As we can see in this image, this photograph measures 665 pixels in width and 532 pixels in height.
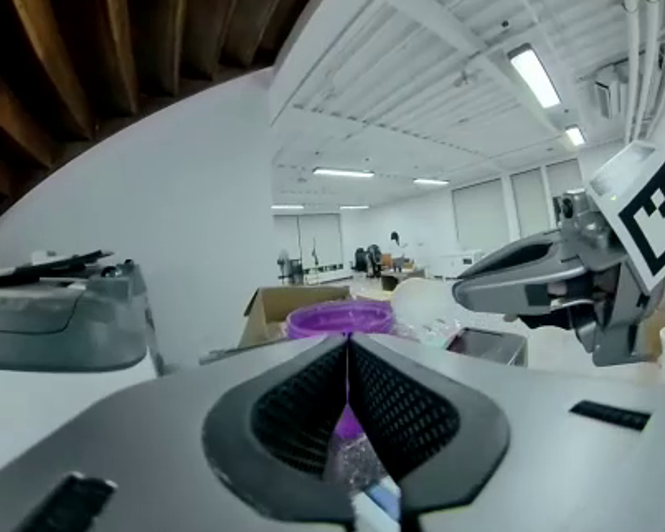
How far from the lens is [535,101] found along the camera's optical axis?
1.968m

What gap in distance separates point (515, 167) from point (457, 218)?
5.674 ft

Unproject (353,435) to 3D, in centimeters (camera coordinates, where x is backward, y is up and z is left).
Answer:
(-34.4, -24.8, -2.9)

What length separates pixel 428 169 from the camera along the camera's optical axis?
454.2 centimetres

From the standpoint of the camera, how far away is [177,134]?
4.245 ft

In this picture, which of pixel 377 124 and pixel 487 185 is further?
pixel 487 185

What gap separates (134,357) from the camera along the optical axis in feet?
1.117

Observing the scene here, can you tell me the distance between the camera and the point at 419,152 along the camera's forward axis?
385.1 centimetres

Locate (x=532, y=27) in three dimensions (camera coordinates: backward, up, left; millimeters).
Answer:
(-942, 1616, -1456)

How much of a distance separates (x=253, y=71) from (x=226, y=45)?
12.04 inches

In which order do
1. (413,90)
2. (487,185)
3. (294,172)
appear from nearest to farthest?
1. (413,90)
2. (294,172)
3. (487,185)

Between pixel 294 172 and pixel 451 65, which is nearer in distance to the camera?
pixel 451 65

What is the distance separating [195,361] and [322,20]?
228.6cm

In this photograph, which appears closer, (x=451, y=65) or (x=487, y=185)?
(x=451, y=65)

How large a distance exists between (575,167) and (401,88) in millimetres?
4580

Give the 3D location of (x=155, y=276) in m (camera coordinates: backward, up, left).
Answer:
(-1.380, -0.106, 1.074)

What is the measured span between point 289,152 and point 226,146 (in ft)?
7.462

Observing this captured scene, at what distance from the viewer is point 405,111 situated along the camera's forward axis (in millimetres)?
2577

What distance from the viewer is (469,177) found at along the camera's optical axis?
15.000 feet

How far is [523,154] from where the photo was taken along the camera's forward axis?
12.147 ft

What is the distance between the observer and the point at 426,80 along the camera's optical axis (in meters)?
1.935

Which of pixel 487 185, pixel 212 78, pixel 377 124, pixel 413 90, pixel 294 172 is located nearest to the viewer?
pixel 212 78

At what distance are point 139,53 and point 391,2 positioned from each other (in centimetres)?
138.6
